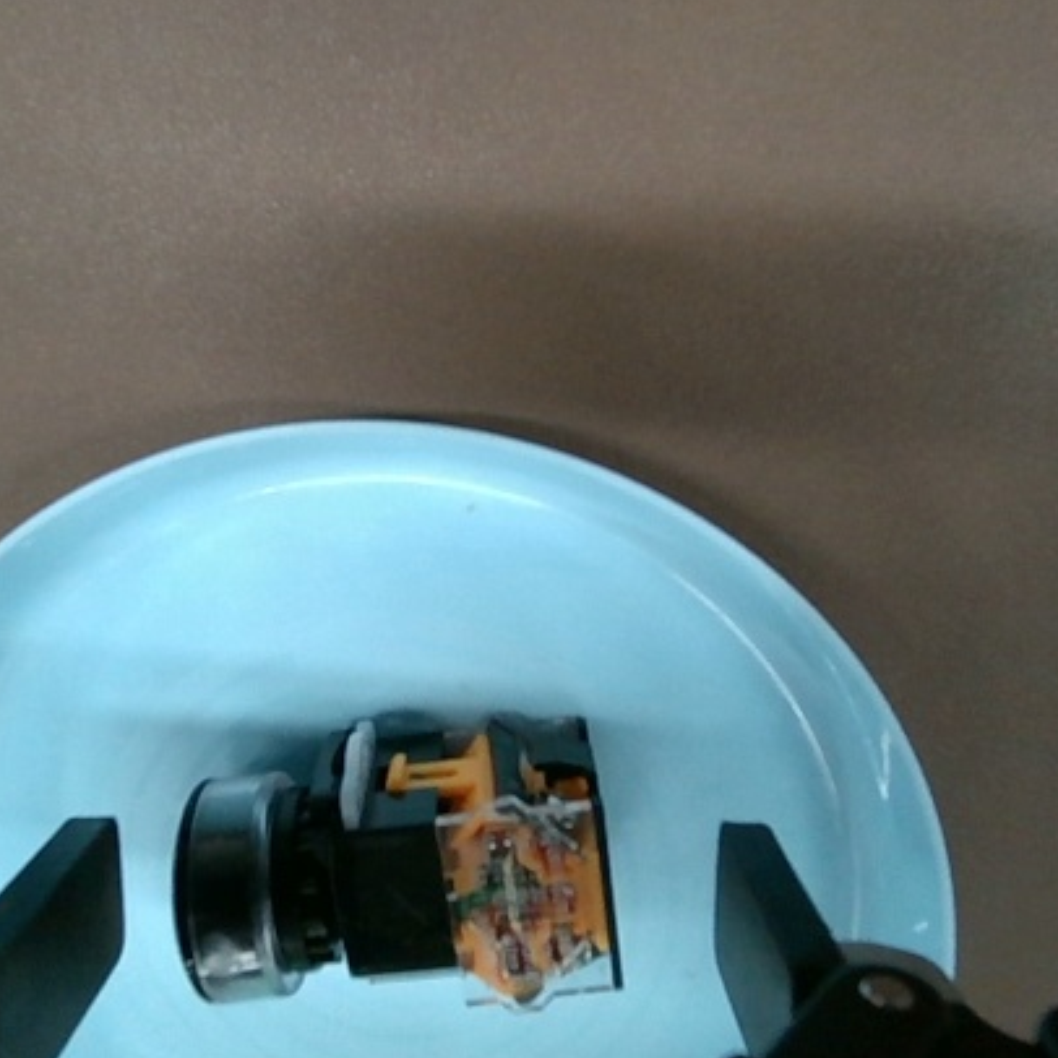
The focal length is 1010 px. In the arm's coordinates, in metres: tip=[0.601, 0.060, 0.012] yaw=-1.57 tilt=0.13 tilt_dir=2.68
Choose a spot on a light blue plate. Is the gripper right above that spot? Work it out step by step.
Light blue plate: at (251, 590)
Where the gripper would land: (419, 877)
Gap right in the image ~ -0.028 m
Gap up in the image ~ 0.045 m
Image right, in the arm's axes = (cos(yaw), sin(yaw)) = (cos(-1.57), sin(-1.57)) = (0.001, -1.000)
Image up, in the arm's axes = (-sin(yaw), cos(yaw)) = (1.000, 0.001)
Move = gap right * image right + gap up * image up = -0.028 * (0.001, -1.000) + 0.045 * (1.000, 0.001) = (0.045, 0.028) m
Target = tip + move = (0.601, 0.060) + (0.045, 0.028) = (0.646, 0.088) m
Length of the move = sqrt(0.045**2 + 0.028**2) = 0.053 m
Lined up (within 0.02 m)? 0.053 >= 0.02, so no
